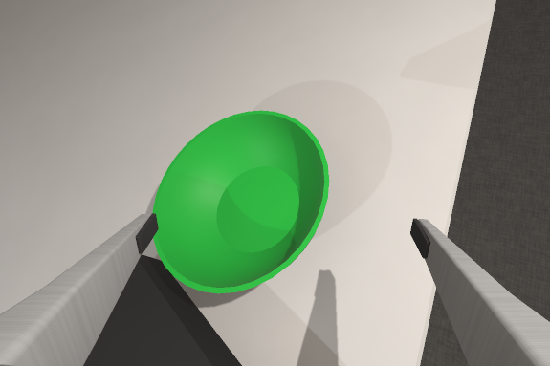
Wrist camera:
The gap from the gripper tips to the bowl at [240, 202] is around 12.4 cm.
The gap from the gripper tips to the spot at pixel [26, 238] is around 31.1 cm.
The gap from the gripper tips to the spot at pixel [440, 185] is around 13.0 cm.
